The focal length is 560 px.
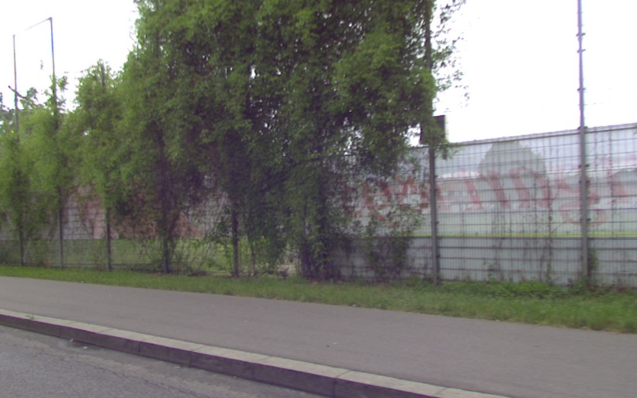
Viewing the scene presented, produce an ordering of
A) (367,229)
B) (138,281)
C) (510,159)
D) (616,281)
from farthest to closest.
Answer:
(138,281) > (367,229) > (510,159) > (616,281)

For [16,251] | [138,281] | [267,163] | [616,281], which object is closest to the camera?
[616,281]

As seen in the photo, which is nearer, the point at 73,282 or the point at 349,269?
the point at 349,269

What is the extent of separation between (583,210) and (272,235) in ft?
20.3

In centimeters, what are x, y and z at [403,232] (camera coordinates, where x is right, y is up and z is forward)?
(164, -64, 1125)

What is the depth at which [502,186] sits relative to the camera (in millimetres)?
10229

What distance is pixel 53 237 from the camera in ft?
59.0

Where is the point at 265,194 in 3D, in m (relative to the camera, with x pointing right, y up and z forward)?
(-1.20, 0.10, 12.75)

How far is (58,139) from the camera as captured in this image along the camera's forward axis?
55.7ft

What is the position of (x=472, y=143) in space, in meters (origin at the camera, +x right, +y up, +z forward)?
(2.75, 0.96, 10.54)

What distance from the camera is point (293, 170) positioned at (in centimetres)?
1227

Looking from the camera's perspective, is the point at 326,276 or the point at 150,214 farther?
the point at 150,214

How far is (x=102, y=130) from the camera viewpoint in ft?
52.6

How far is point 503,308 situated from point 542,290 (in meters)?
2.13

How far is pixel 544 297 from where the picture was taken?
941 cm

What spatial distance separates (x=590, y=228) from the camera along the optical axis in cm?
942

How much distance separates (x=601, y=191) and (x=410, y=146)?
316cm

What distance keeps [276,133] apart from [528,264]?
5772mm

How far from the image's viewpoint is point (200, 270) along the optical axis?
14.5 m

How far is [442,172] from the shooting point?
10.8 m

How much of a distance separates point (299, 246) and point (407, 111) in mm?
3709

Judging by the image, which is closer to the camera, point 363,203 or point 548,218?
point 548,218

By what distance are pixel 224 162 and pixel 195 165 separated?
1.02 metres
